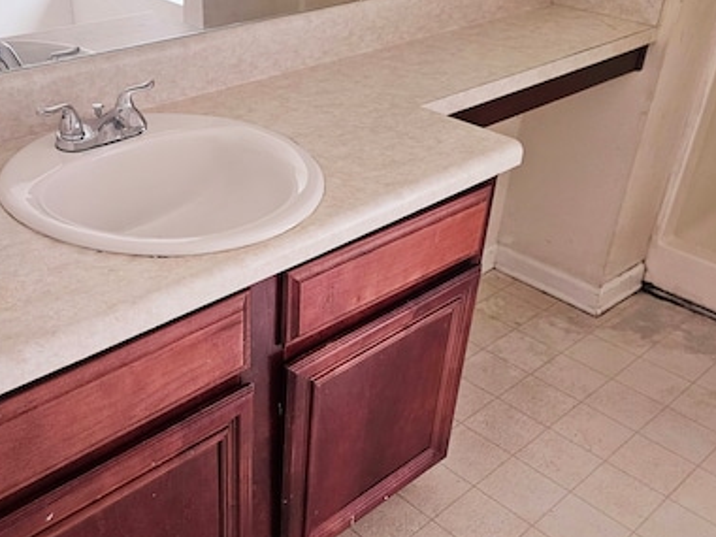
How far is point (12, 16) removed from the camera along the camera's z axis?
1219 mm

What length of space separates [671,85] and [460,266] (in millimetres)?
1101

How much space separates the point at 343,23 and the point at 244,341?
2.90 feet

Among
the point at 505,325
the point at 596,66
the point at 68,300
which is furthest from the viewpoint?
the point at 505,325

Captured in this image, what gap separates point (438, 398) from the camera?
153cm

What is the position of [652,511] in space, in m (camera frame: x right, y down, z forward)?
(0.63, 0.53, 1.78)

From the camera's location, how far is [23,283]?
2.92 feet

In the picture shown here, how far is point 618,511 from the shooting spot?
5.80 feet

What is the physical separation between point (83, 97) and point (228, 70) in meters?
0.31

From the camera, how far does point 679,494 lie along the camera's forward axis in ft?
6.01

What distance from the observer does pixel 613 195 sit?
7.52 feet

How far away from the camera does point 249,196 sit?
1238 millimetres

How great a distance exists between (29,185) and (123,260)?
245mm

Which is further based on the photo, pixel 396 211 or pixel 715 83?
pixel 715 83

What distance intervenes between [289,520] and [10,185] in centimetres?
69

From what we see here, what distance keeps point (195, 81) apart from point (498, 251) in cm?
143

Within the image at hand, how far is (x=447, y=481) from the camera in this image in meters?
1.80

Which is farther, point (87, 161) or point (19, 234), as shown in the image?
point (87, 161)

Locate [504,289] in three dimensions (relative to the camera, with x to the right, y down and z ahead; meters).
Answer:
(0.45, 0.07, 2.53)

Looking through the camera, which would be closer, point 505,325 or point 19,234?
point 19,234

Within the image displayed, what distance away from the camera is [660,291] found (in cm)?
256

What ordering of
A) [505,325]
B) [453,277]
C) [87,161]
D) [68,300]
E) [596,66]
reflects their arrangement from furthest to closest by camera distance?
[505,325] → [596,66] → [453,277] → [87,161] → [68,300]

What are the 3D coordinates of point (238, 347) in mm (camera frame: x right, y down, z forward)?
(-161, 106, 1051)
